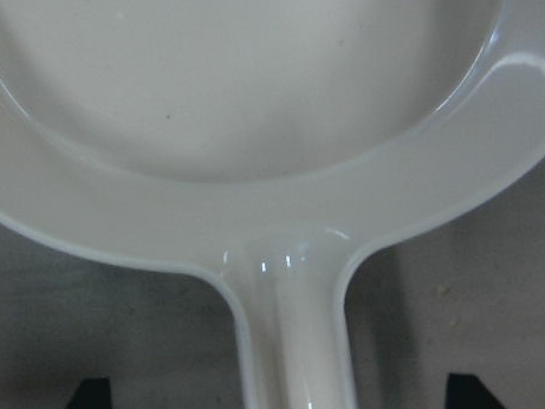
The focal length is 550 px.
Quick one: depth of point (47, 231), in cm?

~16.0 centimeters

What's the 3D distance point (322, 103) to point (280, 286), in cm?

~8.1 centimeters

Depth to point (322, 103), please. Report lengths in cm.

~20.7 centimeters

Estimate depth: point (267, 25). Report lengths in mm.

~201 millimeters

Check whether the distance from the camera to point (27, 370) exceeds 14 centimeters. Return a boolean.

true

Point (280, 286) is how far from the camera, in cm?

~15.8 centimeters

